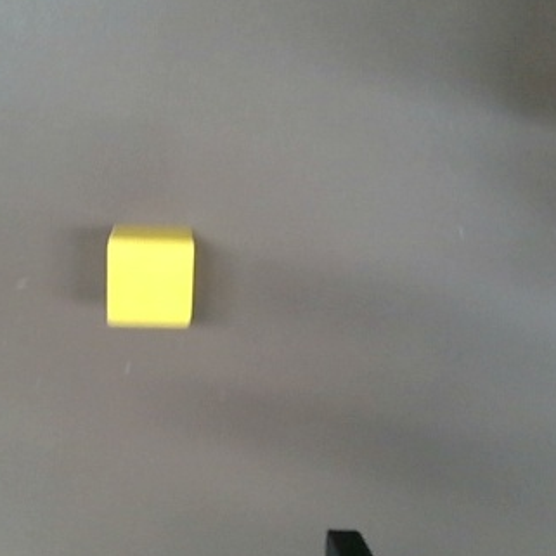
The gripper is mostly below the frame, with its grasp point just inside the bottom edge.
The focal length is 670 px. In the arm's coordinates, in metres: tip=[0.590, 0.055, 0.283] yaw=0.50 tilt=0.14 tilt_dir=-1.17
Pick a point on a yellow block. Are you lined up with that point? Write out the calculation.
Yellow block: pixel (149, 260)
Going straight down, the gripper lands at: (162, 304)
Error right in the picture ≈ -0.006 m
Error up in the picture ≈ 0.026 m
Picture right, in the arm's axes = (cos(yaw), sin(yaw)) = (cos(0.50), sin(0.50)) = (0.878, 0.479)
Picture up, in the arm's axes = (-sin(yaw), cos(yaw)) = (-0.479, 0.878)
Move = error right × picture right + error up × picture up = -0.006 × (0.878, 0.479) + 0.026 × (-0.479, 0.878) = (-0.018, 0.020) m
Target = tip + move = (0.590, 0.055) + (-0.018, 0.020) = (0.572, 0.075) m
Distance to move = √((-0.018)² + 0.020²) = 0.027 m
Lined up (within 0.02 m)? 0.027 ≥ 0.02, so no
